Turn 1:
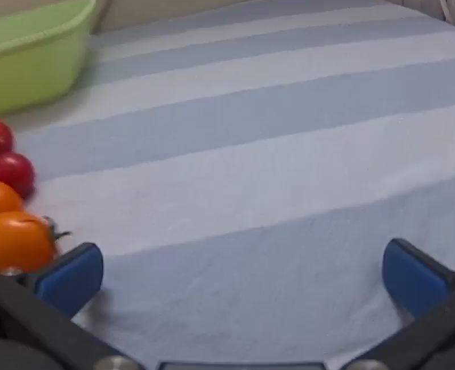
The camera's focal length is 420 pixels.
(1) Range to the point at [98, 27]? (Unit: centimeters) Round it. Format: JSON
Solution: {"result_cm": 48}
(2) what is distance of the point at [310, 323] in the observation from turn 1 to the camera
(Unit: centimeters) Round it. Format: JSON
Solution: {"result_cm": 13}
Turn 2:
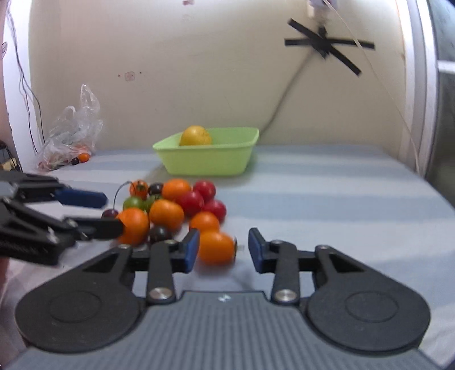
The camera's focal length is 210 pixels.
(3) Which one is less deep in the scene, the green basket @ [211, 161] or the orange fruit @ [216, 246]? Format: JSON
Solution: {"result": "orange fruit"}
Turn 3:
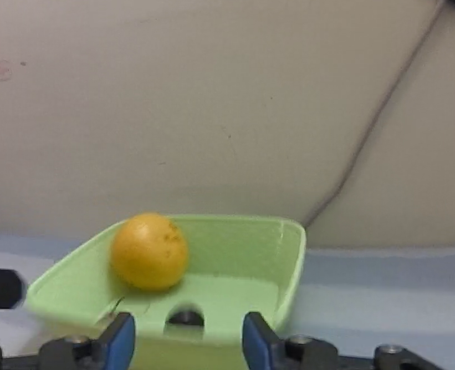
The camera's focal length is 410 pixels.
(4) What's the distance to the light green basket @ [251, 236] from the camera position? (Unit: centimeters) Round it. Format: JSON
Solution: {"result_cm": 35}
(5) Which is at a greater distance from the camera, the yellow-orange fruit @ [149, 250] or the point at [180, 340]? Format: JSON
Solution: {"result": "yellow-orange fruit @ [149, 250]"}
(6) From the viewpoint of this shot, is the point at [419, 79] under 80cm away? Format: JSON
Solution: {"result": true}
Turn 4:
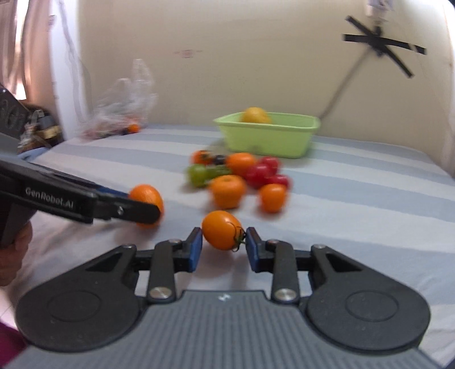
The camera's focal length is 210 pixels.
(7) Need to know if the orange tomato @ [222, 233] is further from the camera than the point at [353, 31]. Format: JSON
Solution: {"result": false}
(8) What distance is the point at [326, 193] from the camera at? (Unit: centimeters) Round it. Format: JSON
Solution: {"result_cm": 23}
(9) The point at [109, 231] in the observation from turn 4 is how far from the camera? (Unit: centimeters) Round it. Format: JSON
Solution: {"result_cm": 19}
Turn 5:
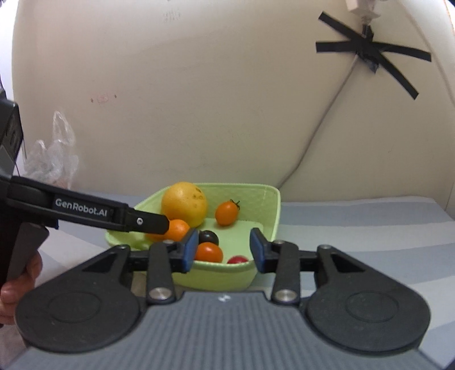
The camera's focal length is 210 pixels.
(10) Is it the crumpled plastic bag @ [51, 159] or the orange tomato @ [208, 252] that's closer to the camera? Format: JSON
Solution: {"result": "orange tomato"}
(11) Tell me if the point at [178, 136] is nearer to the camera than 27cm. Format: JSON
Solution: {"result": false}
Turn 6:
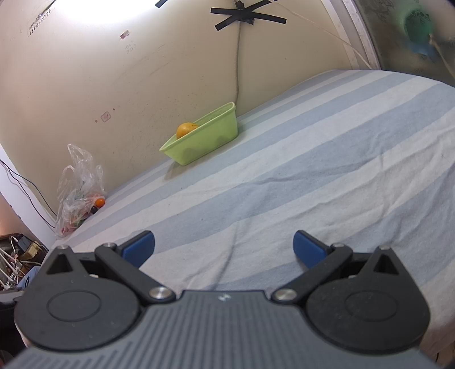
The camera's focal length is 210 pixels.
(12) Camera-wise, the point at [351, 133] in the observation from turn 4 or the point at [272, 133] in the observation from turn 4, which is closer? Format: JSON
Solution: {"result": "point at [272, 133] in the observation from turn 4"}
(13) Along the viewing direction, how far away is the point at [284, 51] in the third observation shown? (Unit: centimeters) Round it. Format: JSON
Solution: {"result_cm": 36}
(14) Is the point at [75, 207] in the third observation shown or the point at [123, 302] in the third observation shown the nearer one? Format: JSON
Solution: {"result": "point at [123, 302] in the third observation shown"}
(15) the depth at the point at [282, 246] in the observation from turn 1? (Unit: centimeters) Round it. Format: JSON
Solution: {"result_cm": 16}
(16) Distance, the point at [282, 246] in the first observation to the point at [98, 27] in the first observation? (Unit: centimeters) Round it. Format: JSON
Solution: {"result_cm": 42}
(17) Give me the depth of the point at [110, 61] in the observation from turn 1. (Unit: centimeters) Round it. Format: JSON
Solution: {"result_cm": 36}
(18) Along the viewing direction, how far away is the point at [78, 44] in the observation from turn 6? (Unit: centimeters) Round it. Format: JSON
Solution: {"result_cm": 44}
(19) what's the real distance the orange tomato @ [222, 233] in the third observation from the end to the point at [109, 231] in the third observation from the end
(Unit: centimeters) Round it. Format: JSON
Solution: {"result_cm": 13}
